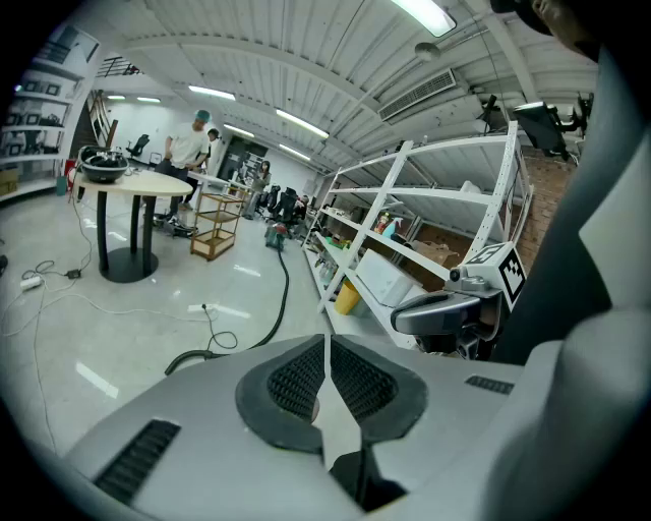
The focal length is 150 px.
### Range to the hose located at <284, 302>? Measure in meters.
1.586 m from the camera.

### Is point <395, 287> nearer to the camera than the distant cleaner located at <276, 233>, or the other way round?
Point <395, 287> is closer to the camera.

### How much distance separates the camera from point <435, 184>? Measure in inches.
The depth is 56.3 in.

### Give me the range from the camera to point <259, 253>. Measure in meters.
It's about 2.372 m away.

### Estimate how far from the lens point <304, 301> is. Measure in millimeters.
Its depth is about 1814 mm.

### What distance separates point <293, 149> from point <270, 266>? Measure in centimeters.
Estimated: 499.2 cm.

